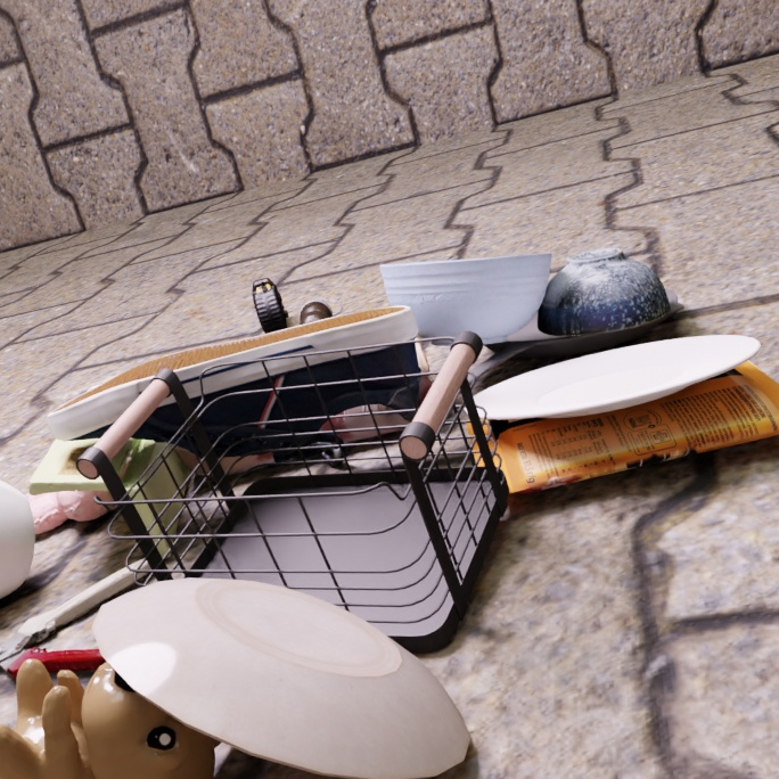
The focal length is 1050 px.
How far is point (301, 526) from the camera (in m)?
0.596
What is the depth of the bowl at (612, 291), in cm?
92.2
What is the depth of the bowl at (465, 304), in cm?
92.0
